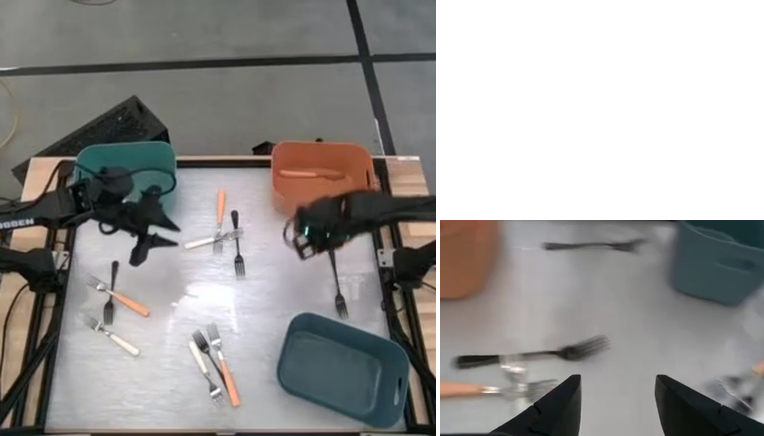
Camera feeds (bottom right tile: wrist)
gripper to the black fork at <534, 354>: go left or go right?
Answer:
left
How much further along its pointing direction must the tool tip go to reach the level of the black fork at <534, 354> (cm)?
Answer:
approx. 22.8 cm
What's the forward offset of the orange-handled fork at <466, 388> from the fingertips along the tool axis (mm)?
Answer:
approx. 168 mm
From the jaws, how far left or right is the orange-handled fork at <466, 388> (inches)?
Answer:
6.8 in left
